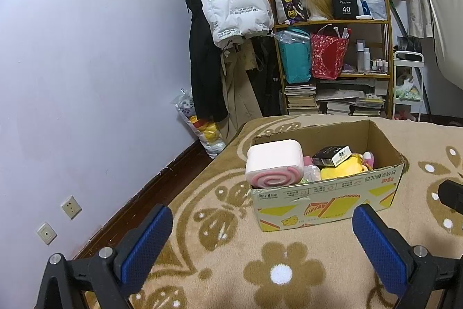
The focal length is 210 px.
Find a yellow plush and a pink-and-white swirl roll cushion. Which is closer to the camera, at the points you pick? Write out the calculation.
Yellow plush: at (341, 170), depth ≈ 34.0 cm
Pink-and-white swirl roll cushion: at (274, 164), depth ≈ 27.4 cm
Comparison: 27.4 < 34.0
Answer: pink-and-white swirl roll cushion
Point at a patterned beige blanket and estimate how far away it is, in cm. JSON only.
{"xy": [287, 298], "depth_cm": 23.7}
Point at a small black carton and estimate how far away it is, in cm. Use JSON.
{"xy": [331, 155], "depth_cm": 35.9}
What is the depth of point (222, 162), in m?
0.58
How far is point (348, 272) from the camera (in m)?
0.25
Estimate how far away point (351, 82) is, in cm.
118.5
